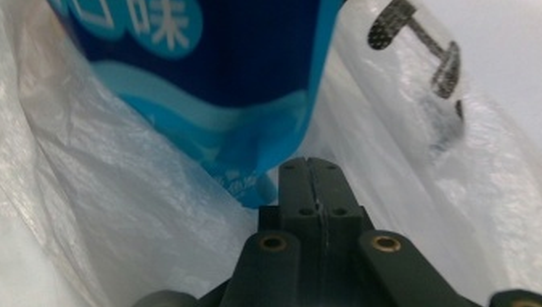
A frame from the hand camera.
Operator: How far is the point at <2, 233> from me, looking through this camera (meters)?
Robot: 0.151 m
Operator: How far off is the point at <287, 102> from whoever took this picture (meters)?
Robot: 0.073 m
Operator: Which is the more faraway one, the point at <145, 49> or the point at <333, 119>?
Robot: the point at <333, 119>
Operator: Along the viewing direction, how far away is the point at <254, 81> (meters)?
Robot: 0.069 m
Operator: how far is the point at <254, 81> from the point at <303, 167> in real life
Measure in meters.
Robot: 0.038 m
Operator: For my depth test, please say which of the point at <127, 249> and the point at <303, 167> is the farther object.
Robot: the point at <127, 249>
